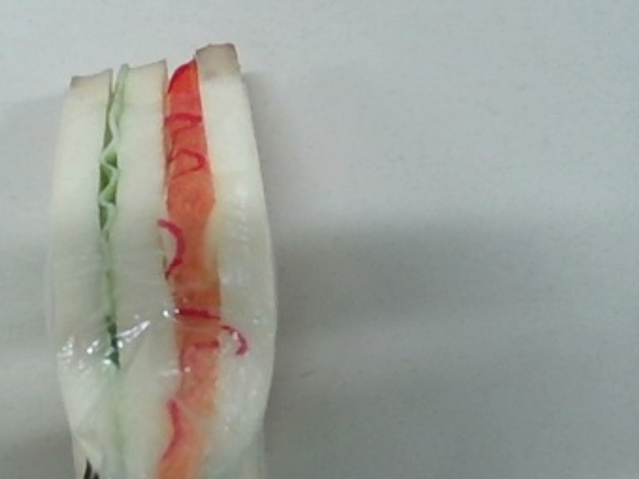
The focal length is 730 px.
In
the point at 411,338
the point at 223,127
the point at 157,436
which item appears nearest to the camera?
the point at 157,436

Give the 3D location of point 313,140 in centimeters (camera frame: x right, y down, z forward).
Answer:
(-0.3, -3.1, 23.3)

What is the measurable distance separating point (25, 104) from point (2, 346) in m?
0.076

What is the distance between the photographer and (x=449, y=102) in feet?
0.792

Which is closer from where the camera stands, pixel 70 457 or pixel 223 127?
pixel 223 127

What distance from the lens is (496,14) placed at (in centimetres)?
24.1

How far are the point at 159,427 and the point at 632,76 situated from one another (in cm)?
20.1

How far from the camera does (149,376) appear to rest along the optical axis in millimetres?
132

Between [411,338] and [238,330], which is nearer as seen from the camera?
[238,330]

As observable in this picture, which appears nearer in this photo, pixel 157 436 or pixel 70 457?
pixel 157 436

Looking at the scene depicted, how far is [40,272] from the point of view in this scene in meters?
0.219

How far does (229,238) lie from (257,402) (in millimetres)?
33

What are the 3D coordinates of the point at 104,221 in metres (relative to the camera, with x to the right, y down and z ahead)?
(-0.044, -0.004, 0.146)

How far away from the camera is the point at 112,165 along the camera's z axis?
15.7 centimetres

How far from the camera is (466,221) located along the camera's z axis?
24.9cm

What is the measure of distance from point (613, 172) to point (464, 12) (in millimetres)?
74

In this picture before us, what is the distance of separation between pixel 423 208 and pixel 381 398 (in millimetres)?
66

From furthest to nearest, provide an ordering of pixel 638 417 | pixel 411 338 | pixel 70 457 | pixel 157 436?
pixel 638 417 > pixel 411 338 > pixel 70 457 > pixel 157 436

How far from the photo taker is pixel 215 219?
0.147m

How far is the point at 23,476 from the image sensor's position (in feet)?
0.744

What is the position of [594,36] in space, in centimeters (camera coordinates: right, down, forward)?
(8.7, -6.5, 25.0)

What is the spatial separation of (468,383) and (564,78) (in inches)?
4.15

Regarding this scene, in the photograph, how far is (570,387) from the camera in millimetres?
267
